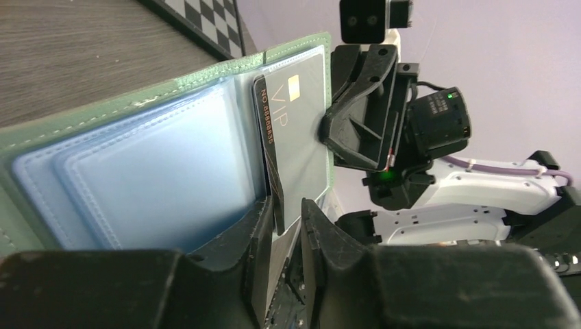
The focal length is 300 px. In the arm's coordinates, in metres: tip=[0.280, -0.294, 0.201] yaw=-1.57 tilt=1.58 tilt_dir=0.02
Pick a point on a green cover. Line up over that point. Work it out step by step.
Green cover: at (25, 234)
Where the gripper would land: (284, 201)
Offset right in the picture ≈ -0.082 m
Offset up in the picture ≈ -0.050 m
Picture right, in the arm's axes = (cos(yaw), sin(yaw)) = (cos(-1.57), sin(-1.57)) = (0.001, -1.000)
Picture up, in the arm's axes = (-sin(yaw), cos(yaw)) = (1.000, 0.001)
Move = offset right × picture right + offset up × picture up = -0.082 × (0.001, -1.000) + (-0.050) × (1.000, 0.001) = (-0.050, 0.082) m
Target = tip + move = (0.280, -0.294) + (-0.050, 0.082) = (0.230, -0.212) m
Distance to move = √((-0.050)² + 0.082²) = 0.096 m
Lined up before moving (within 0.02 m)? 0.096 ≥ 0.02, so no
